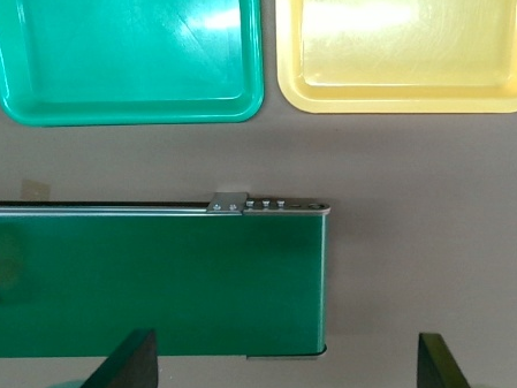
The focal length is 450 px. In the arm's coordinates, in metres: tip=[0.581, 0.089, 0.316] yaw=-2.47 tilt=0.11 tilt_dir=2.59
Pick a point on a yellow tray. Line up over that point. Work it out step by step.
Yellow tray: at (416, 7)
Where the gripper would land: (296, 173)
Error right in the image ~ 0.124 m
Error up in the image ~ 0.166 m
Image right, in the arm's axes = (cos(yaw), sin(yaw)) = (cos(-2.47), sin(-2.47)) = (-0.783, -0.622)
Image up, in the arm's axes = (-sin(yaw), cos(yaw)) = (0.622, -0.783)
Move = error right * image right + error up * image up = 0.124 * (-0.783, -0.622) + 0.166 * (0.622, -0.783) = (0.006, -0.207) m
Goal = tip + move = (0.581, 0.089) + (0.006, -0.207) = (0.587, -0.118) m
Length of the move = sqrt(0.006**2 + (-0.207)**2) = 0.207 m
Lined up already (within 0.02 m)? 0.207 >= 0.02, so no
